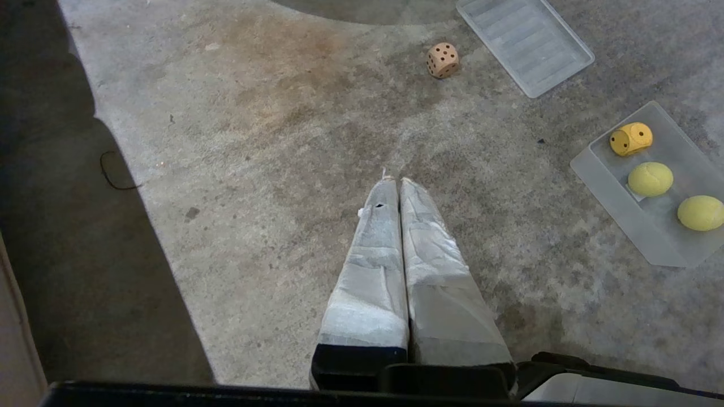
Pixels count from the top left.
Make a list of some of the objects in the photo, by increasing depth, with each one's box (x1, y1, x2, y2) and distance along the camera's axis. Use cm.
- clear plastic container: [571, 101, 724, 267], 66.2 cm
- yellow ball: [677, 196, 724, 231], 66.4 cm
- yellow ball: [628, 162, 674, 197], 67.0 cm
- yellow die: [609, 122, 653, 157], 69.4 cm
- wooden die: [426, 42, 460, 79], 71.5 cm
- clear plastic container: [457, 0, 594, 98], 78.7 cm

